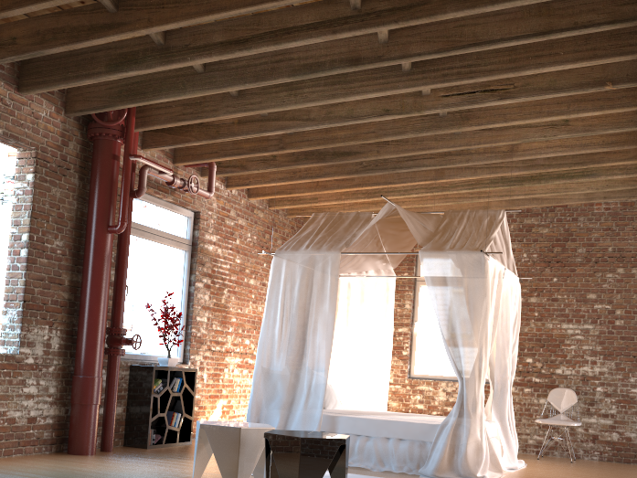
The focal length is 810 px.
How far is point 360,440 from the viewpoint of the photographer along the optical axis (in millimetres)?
7653

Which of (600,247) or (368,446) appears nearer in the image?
(368,446)

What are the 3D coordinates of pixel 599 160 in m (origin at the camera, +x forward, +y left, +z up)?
(8.96, -3.04, 0.84)

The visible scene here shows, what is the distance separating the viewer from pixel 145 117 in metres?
7.84

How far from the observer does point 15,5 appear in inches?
215

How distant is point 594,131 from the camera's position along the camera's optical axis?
788cm

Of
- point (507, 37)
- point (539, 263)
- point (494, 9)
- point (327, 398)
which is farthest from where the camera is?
point (539, 263)

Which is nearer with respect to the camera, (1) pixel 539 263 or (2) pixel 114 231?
(2) pixel 114 231

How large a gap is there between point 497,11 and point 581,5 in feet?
1.88

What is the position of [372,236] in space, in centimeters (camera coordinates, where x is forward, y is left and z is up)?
(921, -61, 2)

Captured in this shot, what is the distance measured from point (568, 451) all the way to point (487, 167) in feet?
11.8

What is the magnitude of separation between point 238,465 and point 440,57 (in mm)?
3631

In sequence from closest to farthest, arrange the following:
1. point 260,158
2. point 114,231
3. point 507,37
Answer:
1. point 507,37
2. point 114,231
3. point 260,158

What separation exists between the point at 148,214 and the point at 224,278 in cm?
163

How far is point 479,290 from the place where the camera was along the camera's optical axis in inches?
296

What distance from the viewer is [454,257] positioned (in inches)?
300

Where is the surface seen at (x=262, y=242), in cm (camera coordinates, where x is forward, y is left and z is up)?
(1102, 76, -6)

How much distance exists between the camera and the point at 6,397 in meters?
6.69

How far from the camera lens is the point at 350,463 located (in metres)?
7.56

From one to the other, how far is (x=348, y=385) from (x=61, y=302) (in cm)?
386

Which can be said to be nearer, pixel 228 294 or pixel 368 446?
pixel 368 446

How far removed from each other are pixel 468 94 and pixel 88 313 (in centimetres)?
392

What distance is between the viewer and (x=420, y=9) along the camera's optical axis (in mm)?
5583
